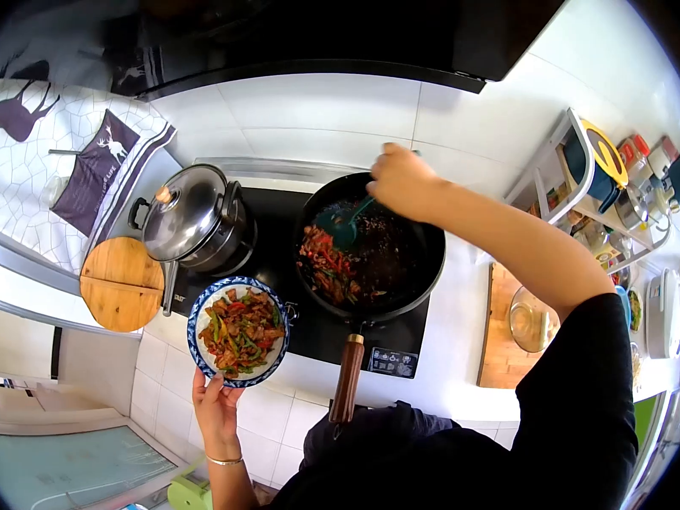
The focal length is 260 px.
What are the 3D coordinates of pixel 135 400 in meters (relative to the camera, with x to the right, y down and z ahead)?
(-1.401, 1.005, 1.172)

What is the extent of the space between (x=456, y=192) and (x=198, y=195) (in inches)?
20.22

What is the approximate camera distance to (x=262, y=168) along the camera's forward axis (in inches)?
32.45

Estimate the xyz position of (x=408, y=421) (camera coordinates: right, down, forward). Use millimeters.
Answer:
(127, 294, 386)

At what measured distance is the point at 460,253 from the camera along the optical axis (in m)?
0.660

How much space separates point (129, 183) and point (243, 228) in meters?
0.411

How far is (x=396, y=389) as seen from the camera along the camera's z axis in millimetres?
531

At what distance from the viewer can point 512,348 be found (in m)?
0.528

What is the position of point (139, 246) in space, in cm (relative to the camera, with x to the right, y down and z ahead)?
(-56.5, -2.8, 57.9)

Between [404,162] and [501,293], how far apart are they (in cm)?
47.5

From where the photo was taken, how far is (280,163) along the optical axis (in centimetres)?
78.7

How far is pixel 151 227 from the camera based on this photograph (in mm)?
478

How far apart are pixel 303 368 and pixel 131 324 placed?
0.929m

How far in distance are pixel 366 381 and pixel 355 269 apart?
257 millimetres

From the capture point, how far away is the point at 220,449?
27.5 cm

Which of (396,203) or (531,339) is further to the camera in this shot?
(531,339)

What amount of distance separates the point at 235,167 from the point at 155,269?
18.35 inches

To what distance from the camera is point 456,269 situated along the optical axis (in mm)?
639

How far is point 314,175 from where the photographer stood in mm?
770
